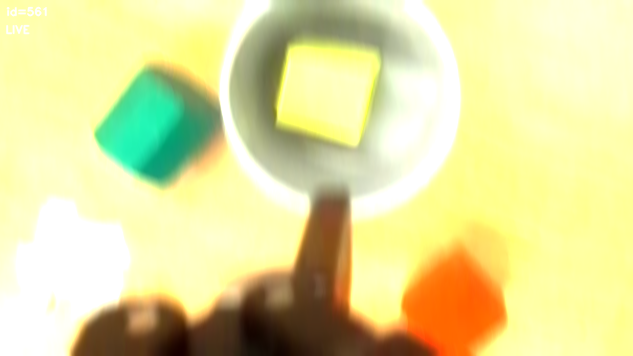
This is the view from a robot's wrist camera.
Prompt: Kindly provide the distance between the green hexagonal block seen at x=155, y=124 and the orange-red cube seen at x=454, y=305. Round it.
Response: 14 centimetres

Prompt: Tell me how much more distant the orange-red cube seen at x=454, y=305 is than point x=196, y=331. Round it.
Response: 19 centimetres

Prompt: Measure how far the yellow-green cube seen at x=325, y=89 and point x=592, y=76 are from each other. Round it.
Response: 11 centimetres

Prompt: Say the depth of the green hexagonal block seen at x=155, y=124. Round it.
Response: 31 centimetres

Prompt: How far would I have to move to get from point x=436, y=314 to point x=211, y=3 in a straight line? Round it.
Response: 16 centimetres

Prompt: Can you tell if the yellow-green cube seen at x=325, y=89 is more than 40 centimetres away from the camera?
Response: no

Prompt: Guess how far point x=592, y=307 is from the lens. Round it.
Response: 33 centimetres

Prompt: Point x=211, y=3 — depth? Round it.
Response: 33 centimetres

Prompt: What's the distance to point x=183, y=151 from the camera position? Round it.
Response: 32 centimetres

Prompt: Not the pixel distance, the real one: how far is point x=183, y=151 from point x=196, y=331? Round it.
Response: 21 centimetres

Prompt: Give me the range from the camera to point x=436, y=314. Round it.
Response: 31 centimetres

